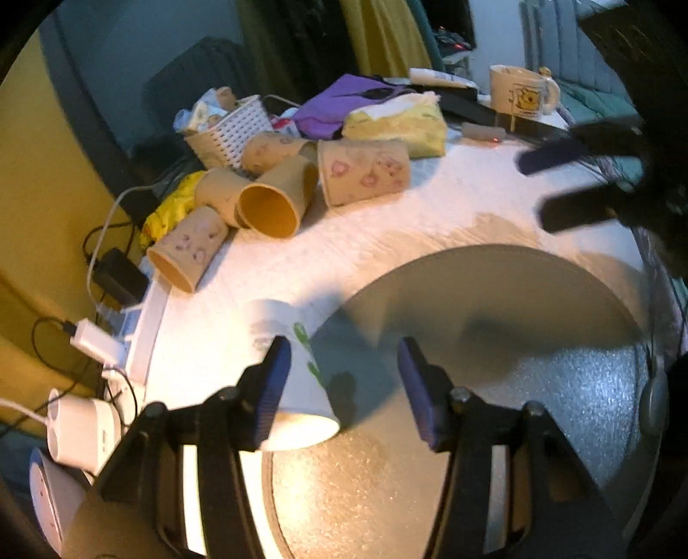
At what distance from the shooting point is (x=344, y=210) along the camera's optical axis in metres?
0.269

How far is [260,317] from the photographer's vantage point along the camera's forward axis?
15.3 centimetres

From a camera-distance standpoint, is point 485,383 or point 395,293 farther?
point 395,293

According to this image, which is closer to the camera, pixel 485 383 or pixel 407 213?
pixel 485 383

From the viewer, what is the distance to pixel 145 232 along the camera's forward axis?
0.908 feet

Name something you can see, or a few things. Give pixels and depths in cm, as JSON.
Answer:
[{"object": "mug", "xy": [520, 90], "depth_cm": 24.3}, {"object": "white table", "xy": [430, 207], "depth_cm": 24.1}, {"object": "grey round mat", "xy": [494, 344], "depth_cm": 15.0}, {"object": "yellow tissue pack", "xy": [400, 125], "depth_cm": 24.9}]

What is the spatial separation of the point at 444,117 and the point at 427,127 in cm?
9.8

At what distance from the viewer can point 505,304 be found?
0.164 m

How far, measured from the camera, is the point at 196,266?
0.793 feet

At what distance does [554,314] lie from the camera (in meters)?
0.146

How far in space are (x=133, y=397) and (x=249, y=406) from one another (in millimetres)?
226

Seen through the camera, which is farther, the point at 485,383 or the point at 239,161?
the point at 239,161

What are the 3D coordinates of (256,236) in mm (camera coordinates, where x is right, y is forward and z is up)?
(-98, 285, 49)

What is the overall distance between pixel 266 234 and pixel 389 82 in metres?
0.391

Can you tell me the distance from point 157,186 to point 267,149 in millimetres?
181

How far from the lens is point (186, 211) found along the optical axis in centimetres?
28.2

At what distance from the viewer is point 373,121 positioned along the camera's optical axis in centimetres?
24.5

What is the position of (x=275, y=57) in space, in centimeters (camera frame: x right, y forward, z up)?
(-23.1, 64.9, 77.0)
